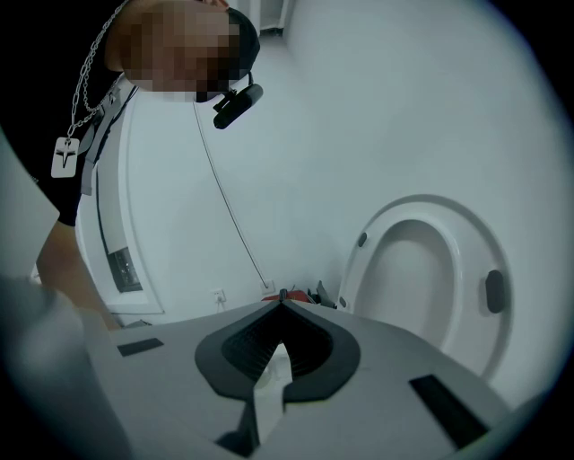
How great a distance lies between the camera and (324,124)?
2.389 ft

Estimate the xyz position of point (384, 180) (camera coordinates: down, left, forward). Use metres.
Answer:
(-0.241, -0.447, 0.521)

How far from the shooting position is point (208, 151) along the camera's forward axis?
0.665 meters

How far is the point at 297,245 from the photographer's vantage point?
813 millimetres

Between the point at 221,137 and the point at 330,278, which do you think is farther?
the point at 330,278

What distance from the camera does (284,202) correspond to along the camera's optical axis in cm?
76.8

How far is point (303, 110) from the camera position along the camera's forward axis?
0.700 meters

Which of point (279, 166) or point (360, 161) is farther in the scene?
point (279, 166)

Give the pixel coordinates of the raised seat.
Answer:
(422, 269)

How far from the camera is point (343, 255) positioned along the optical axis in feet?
2.842

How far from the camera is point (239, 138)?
2.233ft

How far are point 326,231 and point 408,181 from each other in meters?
0.515

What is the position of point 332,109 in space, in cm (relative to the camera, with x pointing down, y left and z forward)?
(-79.6, -29.3, 67.1)

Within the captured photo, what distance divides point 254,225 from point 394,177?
0.739 m

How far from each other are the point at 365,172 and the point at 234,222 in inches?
29.93

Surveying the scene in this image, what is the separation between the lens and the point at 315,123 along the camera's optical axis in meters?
0.722

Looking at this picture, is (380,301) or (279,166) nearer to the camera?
(380,301)

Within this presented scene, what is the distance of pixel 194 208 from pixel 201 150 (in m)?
0.354
